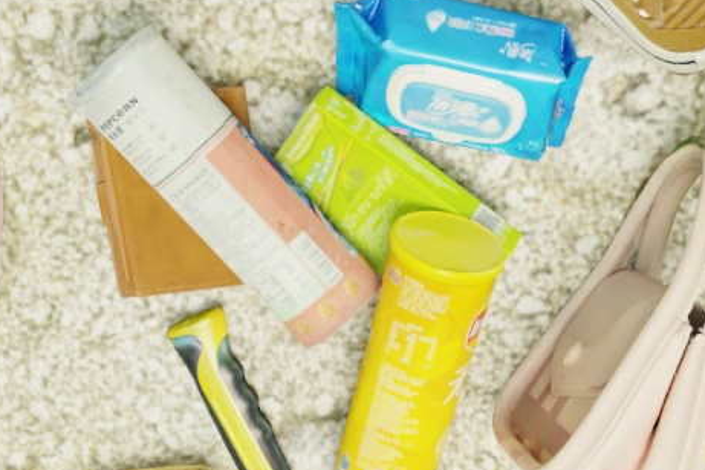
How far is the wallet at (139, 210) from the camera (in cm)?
92.2
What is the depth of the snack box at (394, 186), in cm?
90.2
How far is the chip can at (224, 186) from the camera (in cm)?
87.5
